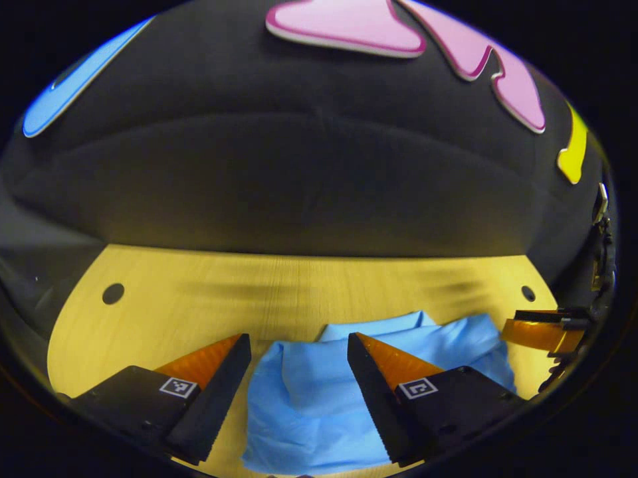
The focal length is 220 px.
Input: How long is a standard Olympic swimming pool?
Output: 50 metres
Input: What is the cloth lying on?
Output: A light wooden surface
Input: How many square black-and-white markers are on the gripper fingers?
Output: There are two square markers.
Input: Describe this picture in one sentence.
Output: A gripper with two black and orange fingers is over a piece of blue fabric on a light wooden surface, with a large dark object bearing colorful shapes behind it.
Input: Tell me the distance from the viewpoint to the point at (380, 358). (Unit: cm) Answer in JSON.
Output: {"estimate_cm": 10.2}
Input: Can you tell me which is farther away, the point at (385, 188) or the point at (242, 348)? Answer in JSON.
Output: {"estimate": "point at (385, 188)"}
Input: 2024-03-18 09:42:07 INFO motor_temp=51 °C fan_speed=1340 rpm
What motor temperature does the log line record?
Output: The log line records a motor temperature of 51 °C.
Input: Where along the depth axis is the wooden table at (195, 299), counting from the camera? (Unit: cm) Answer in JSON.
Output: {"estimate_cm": 26.6}
